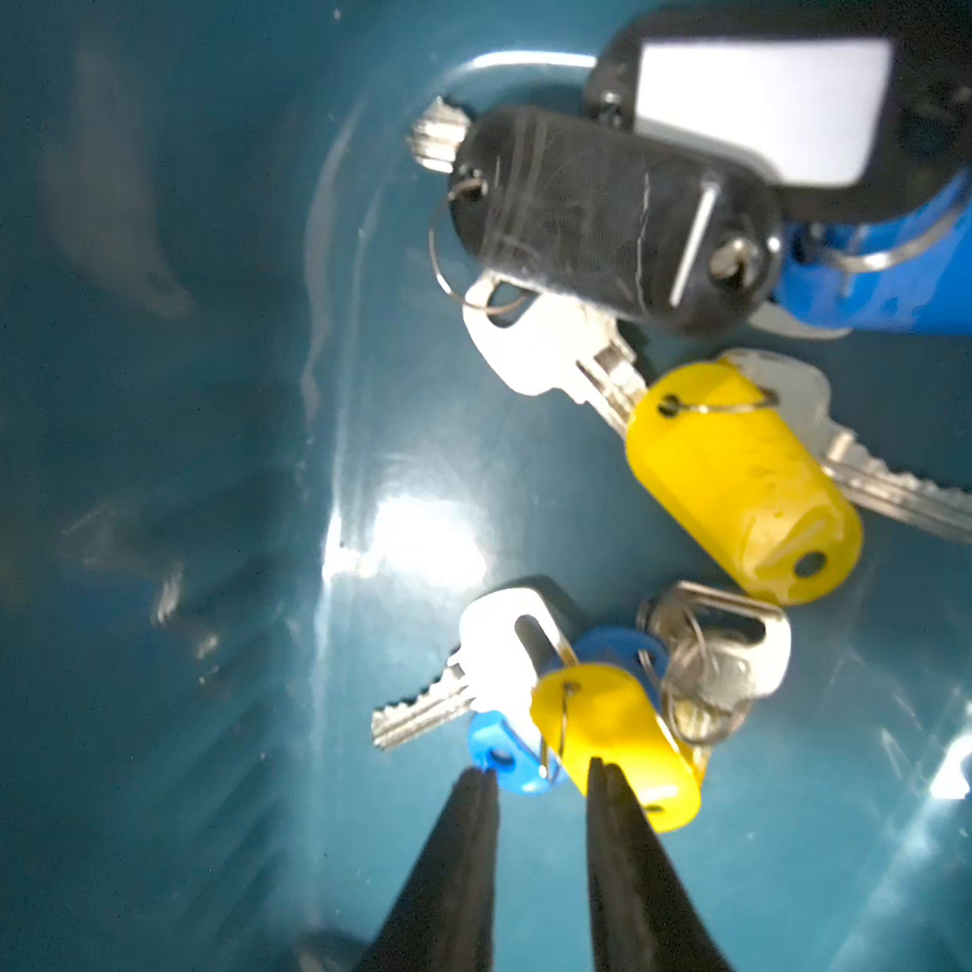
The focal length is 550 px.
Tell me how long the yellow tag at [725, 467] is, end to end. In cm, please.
4.7cm

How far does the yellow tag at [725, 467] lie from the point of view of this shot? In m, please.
0.087m

